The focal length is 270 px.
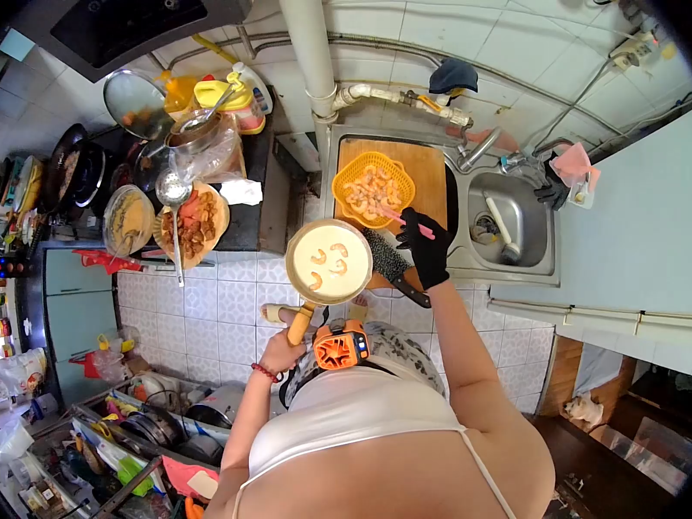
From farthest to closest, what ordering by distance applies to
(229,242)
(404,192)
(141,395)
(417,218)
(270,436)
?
(141,395) → (229,242) → (404,192) → (417,218) → (270,436)

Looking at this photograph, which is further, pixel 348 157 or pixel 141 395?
pixel 141 395

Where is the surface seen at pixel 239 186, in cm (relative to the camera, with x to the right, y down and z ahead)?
(-28.3, -19.9, 65.8)

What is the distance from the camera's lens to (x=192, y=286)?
141.0 centimetres

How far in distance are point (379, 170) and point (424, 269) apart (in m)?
0.306

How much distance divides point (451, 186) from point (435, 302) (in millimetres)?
390

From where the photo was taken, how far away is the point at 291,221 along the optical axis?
50.17 inches

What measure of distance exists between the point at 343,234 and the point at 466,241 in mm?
348

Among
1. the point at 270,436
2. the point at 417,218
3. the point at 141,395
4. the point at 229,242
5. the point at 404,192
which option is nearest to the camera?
the point at 270,436

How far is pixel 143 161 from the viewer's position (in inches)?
25.97

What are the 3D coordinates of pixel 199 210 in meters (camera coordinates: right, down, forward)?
(-0.403, -0.140, 0.647)

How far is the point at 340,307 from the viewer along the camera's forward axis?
1.407m

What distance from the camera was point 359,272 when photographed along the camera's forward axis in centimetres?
60.2

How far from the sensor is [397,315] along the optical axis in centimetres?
138.4

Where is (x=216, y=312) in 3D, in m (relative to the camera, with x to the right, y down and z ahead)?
(-0.745, 0.304, 1.387)

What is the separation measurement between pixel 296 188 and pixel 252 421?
1.135m

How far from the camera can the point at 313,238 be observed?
60.3 cm

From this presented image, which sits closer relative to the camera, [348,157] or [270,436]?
[270,436]

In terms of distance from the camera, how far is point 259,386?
410 mm

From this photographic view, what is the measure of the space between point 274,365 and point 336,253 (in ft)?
0.918

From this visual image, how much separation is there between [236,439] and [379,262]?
0.483m

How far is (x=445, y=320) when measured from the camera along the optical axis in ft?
1.428
